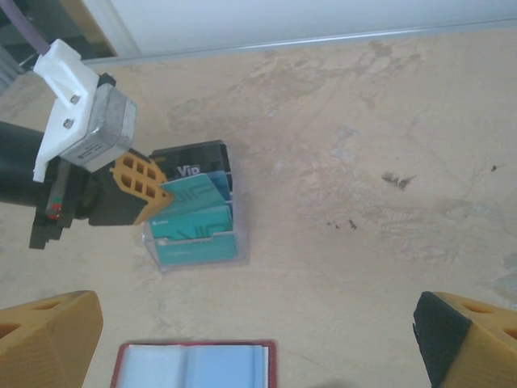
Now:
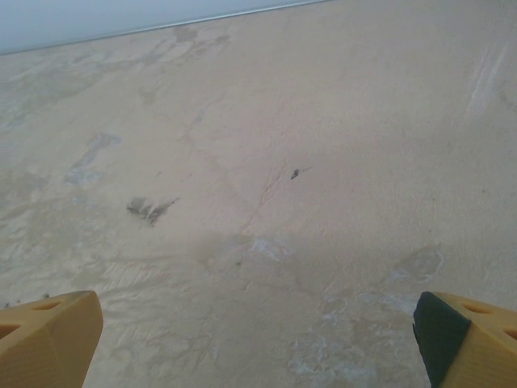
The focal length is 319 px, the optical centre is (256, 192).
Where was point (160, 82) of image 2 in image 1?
[374, 91]
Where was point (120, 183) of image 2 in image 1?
[371, 161]
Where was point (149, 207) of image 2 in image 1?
[397, 178]
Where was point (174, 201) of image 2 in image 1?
[413, 177]
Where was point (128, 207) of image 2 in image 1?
[383, 177]
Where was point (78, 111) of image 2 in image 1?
[318, 107]
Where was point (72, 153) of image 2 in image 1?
[328, 138]
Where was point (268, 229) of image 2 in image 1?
[481, 199]
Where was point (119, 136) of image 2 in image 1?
[358, 129]
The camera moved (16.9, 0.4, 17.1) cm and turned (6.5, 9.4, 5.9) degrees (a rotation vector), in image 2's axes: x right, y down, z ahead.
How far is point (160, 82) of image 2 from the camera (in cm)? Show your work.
Same point in image 1: (374, 91)
Lens distortion: small
With the camera's turn undone = (374, 91) rotated by (-6.5, -9.4, -5.9) degrees = (307, 125)
Disparity in x = 307 - 160 = 147 px
Pixels from centre = 307 - 256 = 51 px
Depth = (focal length × move right - pixels from centre × move ahead) / disparity = (319 × 16.9 - 51 × 17.1) / 147 = (5391.1 - 872.1) / 147 = 4519 / 147 = 30.7 cm
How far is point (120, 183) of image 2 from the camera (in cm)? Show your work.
Same point in image 1: (371, 161)
Lens distortion: small
With the camera's turn undone = (371, 161) rotated by (-6.5, -9.4, -5.9) degrees = (312, 189)
Disparity in x = 312 - 120 = 192 px
Pixels from centre = 312 - 256 = 56 px
Depth = (focal length × move right - pixels from centre × move ahead) / disparity = (319 × 16.9 - 56 × 17.1) / 192 = (5391.1 - 957.6) / 192 = 4433.5 / 192 = 23.1 cm
